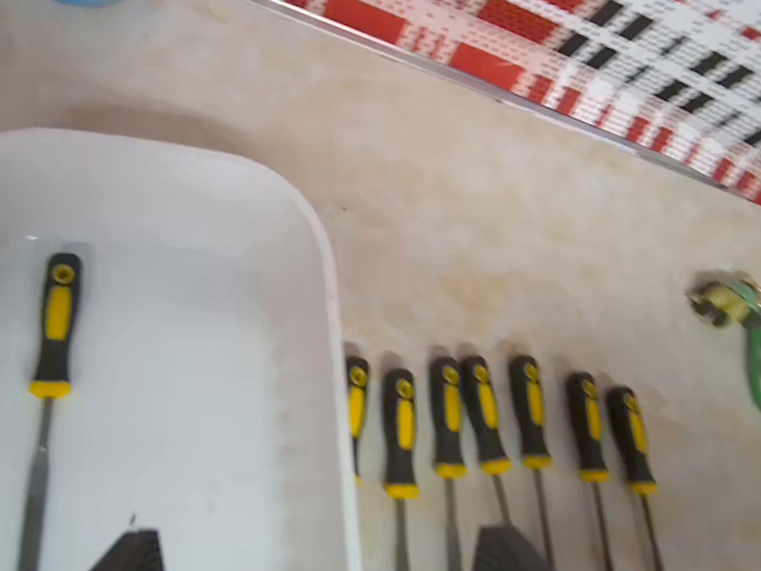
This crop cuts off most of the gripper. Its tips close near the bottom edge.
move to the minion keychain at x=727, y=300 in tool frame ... 12.5 inches to the right; 4.9 inches down; 11.3 inches forward.
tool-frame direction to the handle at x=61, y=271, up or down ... Down.
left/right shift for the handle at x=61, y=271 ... 4.7 inches to the left.
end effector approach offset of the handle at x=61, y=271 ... 6.1 inches.
